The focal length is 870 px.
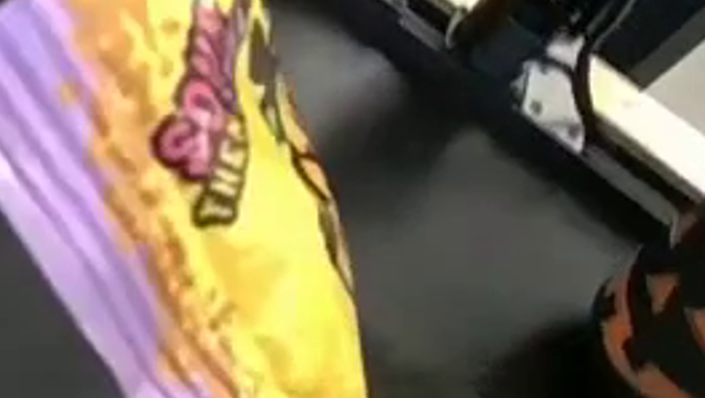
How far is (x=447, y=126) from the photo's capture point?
0.576m

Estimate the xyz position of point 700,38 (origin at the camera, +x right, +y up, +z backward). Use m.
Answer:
(0.945, 0.443, -2.586)

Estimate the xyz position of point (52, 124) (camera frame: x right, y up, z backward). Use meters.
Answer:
(-0.024, 0.006, -0.066)

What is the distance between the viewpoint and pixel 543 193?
591 millimetres

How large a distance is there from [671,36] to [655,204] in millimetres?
2014

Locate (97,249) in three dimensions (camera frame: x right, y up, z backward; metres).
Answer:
(-0.021, -0.004, -0.069)

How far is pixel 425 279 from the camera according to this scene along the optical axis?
1.552ft

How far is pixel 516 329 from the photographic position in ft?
1.612

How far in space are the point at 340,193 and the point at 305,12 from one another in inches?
5.92

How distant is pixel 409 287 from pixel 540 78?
23.1cm

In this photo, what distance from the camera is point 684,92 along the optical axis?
310.8 centimetres

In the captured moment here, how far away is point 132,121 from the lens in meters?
0.070

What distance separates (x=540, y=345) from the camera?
0.495 metres

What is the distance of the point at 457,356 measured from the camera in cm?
45.2

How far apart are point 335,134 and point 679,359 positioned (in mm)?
208

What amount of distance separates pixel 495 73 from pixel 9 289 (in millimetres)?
376

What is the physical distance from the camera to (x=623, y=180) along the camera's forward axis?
62.4cm
